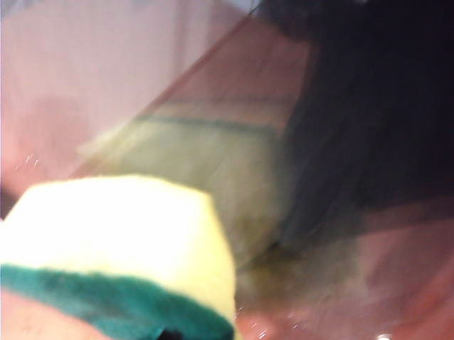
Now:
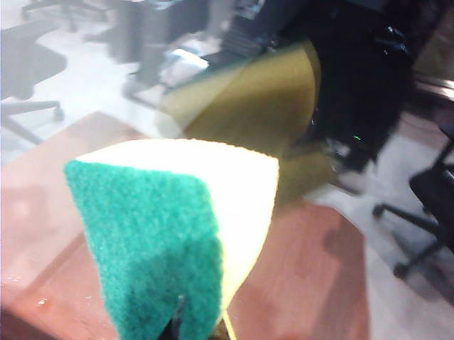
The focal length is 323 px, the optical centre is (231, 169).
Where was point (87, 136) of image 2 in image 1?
out of view
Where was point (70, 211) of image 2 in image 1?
[98, 83]
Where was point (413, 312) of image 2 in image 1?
out of view
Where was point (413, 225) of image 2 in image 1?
out of view
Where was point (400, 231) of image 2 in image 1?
out of view
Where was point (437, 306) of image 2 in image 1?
out of view
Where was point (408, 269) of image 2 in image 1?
out of view
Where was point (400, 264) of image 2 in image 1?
out of view
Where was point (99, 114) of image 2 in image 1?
out of view
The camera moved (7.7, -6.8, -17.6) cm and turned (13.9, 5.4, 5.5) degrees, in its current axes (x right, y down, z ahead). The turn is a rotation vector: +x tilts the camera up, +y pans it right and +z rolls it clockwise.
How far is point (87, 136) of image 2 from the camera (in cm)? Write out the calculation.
Match in image 1: out of view, so can't triangulate
Depth: about 75.1 cm
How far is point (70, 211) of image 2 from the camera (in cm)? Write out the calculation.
Match in image 1: (98, 83)
Lens distortion: small
Without the rotation = (98, 83) rotated by (-13.9, -5.4, -5.5) degrees = (61, 176)
Parallax in y = 176 - 211 = -35 px
Pixels from centre = 176 - 169 = 7 px
Depth = (focal length * move down - pixels from centre * move ahead) / parallax = (323 * (-6.8) - 7 * (-17.6)) / (-35) = (-2196.4 - (-123.2)) / (-35) = -2073.2 / (-35) = 59.2 cm
